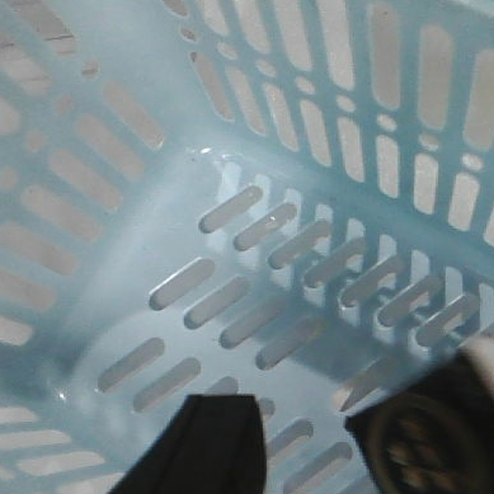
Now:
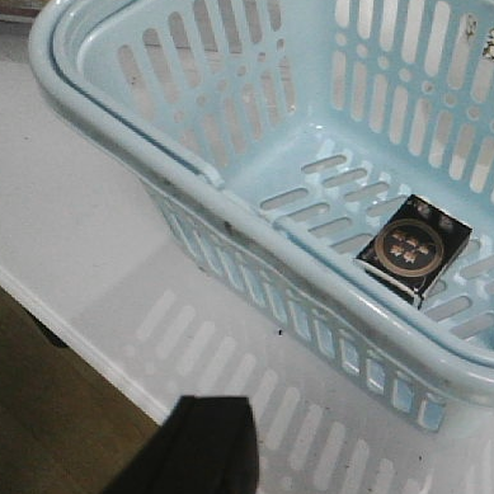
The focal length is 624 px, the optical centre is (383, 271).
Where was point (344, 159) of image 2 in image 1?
[259, 193]
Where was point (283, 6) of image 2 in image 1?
[65, 15]
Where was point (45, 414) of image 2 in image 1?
hidden
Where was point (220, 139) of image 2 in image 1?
[46, 241]
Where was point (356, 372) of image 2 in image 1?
out of view
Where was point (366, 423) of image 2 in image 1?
out of view
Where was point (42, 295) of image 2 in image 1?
out of view
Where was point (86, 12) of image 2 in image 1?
out of view
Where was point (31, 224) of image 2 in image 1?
out of view
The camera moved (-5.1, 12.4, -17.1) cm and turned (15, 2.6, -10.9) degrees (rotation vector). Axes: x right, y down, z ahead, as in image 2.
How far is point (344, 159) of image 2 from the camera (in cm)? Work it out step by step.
In image 1: (259, 193)
Lens distortion: small
Without the rotation = (259, 193) rotated by (-15, -2.6, 10.9) degrees = (231, 331)
Shift in y = 331 - 159 = 172 px
Pixels from centre = 331 - 271 = 60 px
Depth = (focal length * move down - pixels from centre * move ahead) / shift = (624 * 12.4 - 60 * (-17.1)) / 172 = (7737.6 - (-1026)) / 172 = 8763.6 / 172 = 51.0 cm
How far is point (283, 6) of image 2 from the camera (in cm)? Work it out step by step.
In image 1: (65, 15)
Lens distortion: small
Without the rotation = (65, 15) rotated by (-15, -2.6, 10.9) degrees = (92, 133)
Shift in x = 92 - 283 = -191 px
Pixels from centre = 92 - 383 = -291 px
Depth = (focal length * move right - pixels from centre * move ahead) / shift = (624 * (-5.1) - (-291) * (-17.1)) / (-191) = (-3182.4 - 4976.1) / (-191) = -8158.5 / (-191) = 42.7 cm
